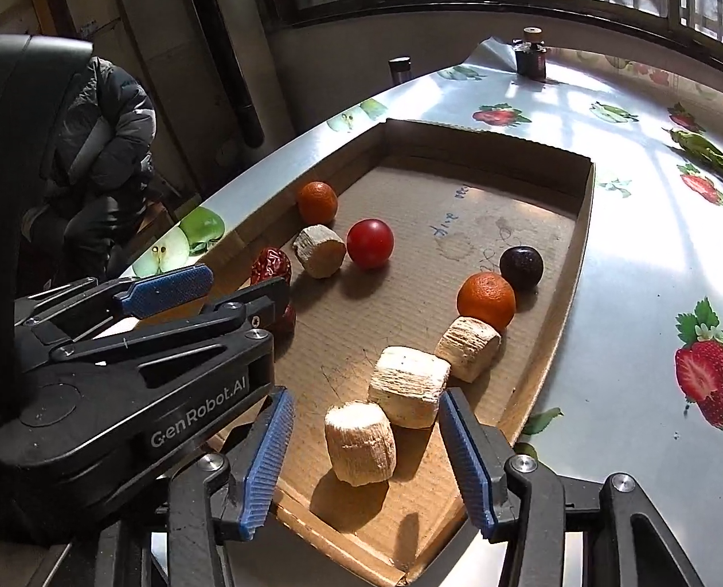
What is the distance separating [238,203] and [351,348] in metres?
0.193

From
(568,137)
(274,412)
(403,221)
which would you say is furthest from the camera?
(568,137)

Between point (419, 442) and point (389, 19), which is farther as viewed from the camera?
point (389, 19)

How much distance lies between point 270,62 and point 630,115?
179.1cm

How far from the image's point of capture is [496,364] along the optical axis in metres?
0.166

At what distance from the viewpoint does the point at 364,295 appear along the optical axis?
21.3cm

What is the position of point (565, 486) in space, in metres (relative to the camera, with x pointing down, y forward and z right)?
(0.048, 0.067, 0.051)

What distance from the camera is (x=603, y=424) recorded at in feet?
0.434

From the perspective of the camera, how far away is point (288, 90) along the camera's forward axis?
1.774 m

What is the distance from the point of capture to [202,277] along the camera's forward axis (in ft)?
0.558

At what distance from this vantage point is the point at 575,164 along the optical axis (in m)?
0.228

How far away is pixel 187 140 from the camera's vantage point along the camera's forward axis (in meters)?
1.614

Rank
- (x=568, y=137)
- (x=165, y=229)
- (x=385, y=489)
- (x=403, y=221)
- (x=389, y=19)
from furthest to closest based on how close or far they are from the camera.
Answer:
(x=389, y=19) → (x=165, y=229) → (x=568, y=137) → (x=403, y=221) → (x=385, y=489)

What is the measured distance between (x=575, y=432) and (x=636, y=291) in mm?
109

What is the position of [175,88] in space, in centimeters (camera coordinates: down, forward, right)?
(-106.1, 140.1, -95.3)

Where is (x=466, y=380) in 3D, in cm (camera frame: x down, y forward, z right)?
(4.0, 15.4, 4.9)

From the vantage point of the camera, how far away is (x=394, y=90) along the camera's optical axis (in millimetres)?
418

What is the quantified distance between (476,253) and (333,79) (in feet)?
5.681

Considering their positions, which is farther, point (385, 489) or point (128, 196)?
point (128, 196)

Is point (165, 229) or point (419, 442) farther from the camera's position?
point (165, 229)

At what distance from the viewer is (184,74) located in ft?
4.531

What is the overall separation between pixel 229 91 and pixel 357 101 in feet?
2.200

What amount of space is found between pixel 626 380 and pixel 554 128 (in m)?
0.318
